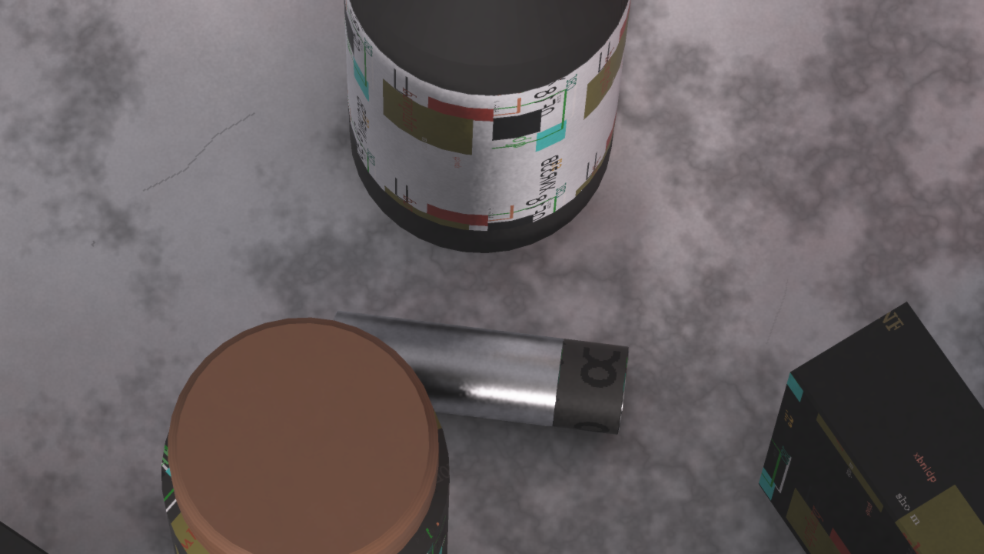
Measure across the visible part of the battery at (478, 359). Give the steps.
Real size: about 2.1 cm
Edge pixels: (471, 415), (482, 328)
Size in the image = sqrt((482 - 471)^2 + (415 - 328)^2) = 88 px
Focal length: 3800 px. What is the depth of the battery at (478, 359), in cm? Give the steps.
Depth = focal length * real size / size in the image = 3800 * 2.1 / 88 = 90.7 cm
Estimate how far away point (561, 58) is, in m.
0.822
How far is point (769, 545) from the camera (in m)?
0.895
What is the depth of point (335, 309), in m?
0.914
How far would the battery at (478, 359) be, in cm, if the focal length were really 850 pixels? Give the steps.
Depth = focal length * real size / size in the image = 850 * 2.1 / 88 = 20.3 cm
